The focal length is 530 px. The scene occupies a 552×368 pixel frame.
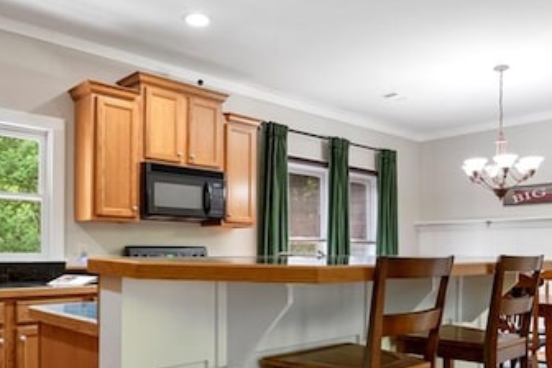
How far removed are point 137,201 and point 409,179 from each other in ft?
13.4

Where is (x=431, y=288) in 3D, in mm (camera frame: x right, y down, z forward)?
(701, 473, 2357)

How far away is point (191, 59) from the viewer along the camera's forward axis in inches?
177

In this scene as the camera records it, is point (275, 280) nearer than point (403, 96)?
Yes

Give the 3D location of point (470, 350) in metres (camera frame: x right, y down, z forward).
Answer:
(0.77, 0.66, 2.02)

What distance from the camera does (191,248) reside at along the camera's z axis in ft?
14.8

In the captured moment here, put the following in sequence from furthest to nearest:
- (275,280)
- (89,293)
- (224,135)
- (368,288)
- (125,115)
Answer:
(224,135) → (125,115) → (89,293) → (368,288) → (275,280)

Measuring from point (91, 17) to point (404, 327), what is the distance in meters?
3.10

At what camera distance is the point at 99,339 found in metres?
1.53

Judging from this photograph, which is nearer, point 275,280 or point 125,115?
point 275,280

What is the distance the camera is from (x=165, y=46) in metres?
4.23

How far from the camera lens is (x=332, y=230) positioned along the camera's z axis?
5.64m

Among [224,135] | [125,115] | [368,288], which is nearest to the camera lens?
[368,288]

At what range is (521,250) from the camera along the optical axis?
19.7 ft

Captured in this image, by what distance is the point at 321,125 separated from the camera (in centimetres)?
588

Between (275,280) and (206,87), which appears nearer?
(275,280)

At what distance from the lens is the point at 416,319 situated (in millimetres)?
1599

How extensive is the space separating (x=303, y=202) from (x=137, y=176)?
2.29 m

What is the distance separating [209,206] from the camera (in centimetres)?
434

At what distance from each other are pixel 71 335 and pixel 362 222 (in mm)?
5022

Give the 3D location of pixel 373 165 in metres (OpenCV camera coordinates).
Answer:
(1.17, -0.21, 6.45)

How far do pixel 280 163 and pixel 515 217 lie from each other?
9.58 feet

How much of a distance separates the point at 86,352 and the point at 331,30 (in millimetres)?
2979
